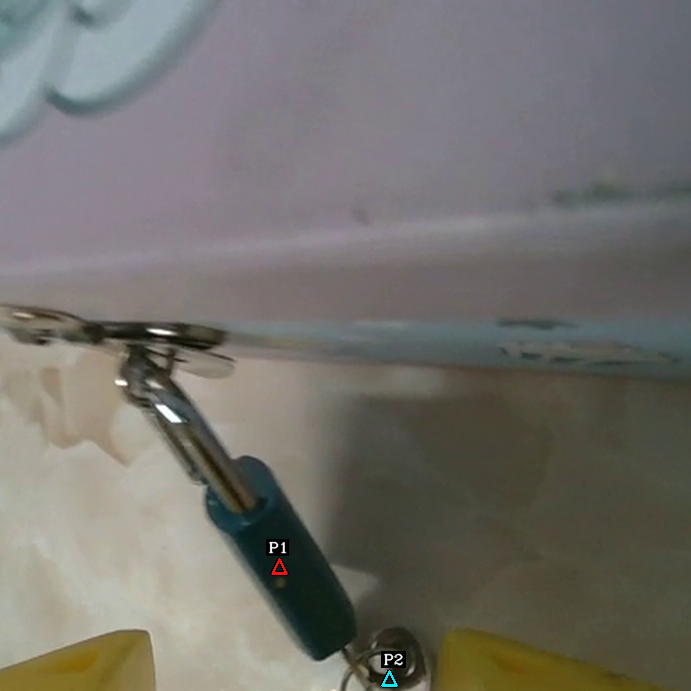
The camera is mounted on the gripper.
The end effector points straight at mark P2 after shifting 1.5 centimeters right and 1.3 centimeters down.
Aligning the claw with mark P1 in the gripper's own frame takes 0.2 centimeters left and 1.4 centimeters up.
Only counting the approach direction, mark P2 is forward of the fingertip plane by 0.9 centimeters.
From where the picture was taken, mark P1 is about 9.1 centimeters away.
